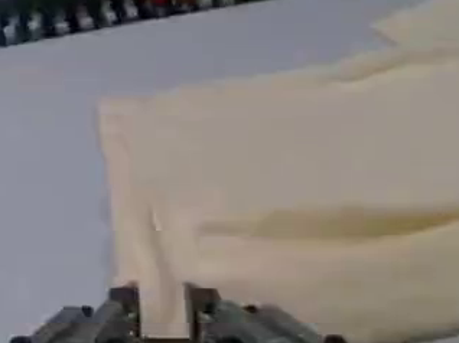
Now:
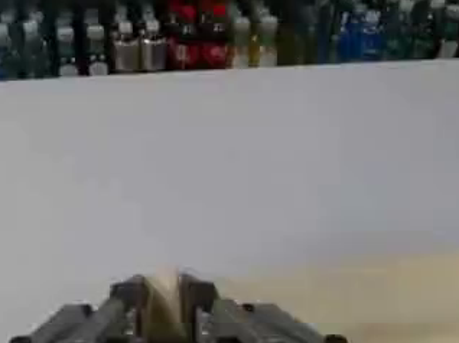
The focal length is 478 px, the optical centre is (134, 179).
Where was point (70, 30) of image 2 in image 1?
[65, 24]
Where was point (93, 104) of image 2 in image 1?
[79, 40]
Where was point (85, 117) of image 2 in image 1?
[75, 46]
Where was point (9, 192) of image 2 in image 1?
[38, 81]
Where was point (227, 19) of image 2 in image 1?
out of view
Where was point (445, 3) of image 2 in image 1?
out of view
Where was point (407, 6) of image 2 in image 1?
out of view
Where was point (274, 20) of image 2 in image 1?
out of view
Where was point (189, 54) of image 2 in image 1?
hidden
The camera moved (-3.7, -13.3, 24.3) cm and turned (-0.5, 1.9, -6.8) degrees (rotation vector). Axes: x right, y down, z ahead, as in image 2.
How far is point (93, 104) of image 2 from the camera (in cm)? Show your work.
Same point in image 1: (79, 40)
Lens distortion: small
Without the rotation = (79, 40) rotated by (0.5, -1.9, 6.8) degrees = (80, 28)
Disparity in y = 28 − 104 = -76 px
Pixels from centre = 28 − 179 = -151 px
Depth = (focal length × move down − pixels from centre × move ahead) ÷ disparity = (478 × (-13.3) − (-151) × 24.3) ÷ (-76) = (-6357.4 − (-3669.3)) ÷ (-76) = -2688.1 ÷ (-76) = 35.4 cm
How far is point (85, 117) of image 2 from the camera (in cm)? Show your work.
Same point in image 1: (75, 46)
Lens distortion: small
Without the rotation = (75, 46) rotated by (0.5, -1.9, 6.8) degrees = (75, 34)
Disparity in y = 34 − 117 = -83 px
Pixels from centre = 34 − 179 = -145 px
Depth = (focal length × move down − pixels from centre × move ahead) ÷ disparity = (478 × (-13.3) − (-145) × 24.3) ÷ (-83) = (-6357.4 − (-3523.5)) ÷ (-83) = -2833.9 ÷ (-83) = 34.1 cm
